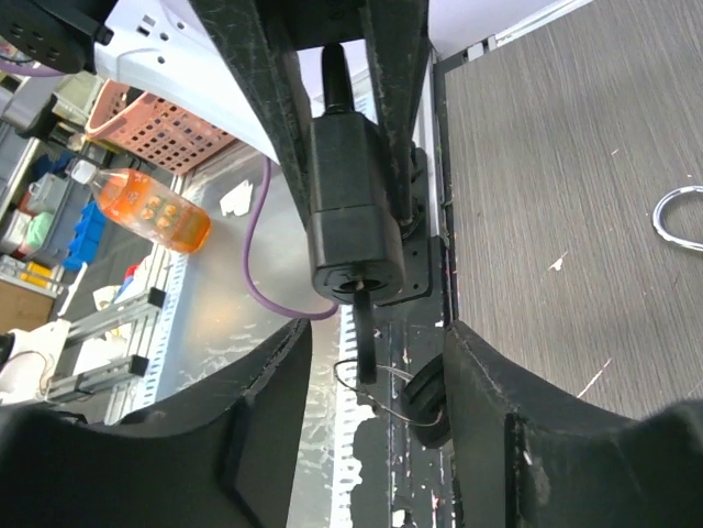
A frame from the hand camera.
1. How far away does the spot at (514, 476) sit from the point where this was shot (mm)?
Its depth is about 67 millimetres.
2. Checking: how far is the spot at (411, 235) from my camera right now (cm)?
Roughly 52.8 centimetres from the viewpoint.
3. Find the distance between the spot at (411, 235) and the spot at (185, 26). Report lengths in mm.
About 290 millimetres apart.
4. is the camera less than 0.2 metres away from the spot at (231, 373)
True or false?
True.
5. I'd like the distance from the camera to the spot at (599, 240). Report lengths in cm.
Maybe 40.1 centimetres.
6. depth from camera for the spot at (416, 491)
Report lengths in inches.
Around 15.9 inches.
